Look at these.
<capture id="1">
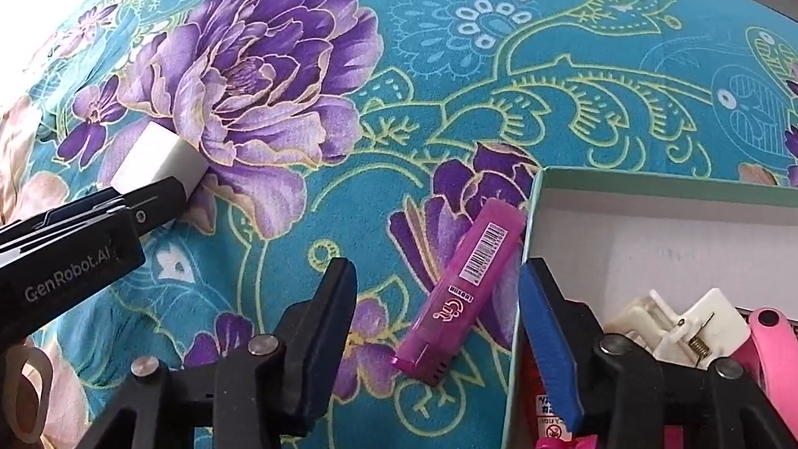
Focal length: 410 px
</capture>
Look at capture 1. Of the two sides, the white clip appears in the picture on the right.
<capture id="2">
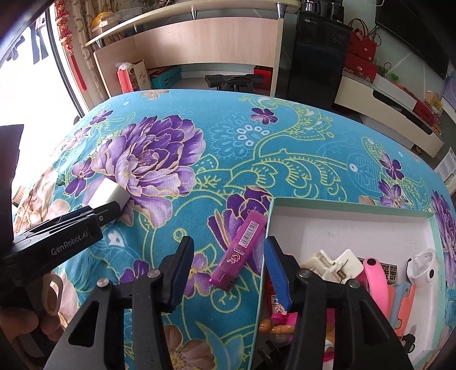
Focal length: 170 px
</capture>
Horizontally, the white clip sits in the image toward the right.
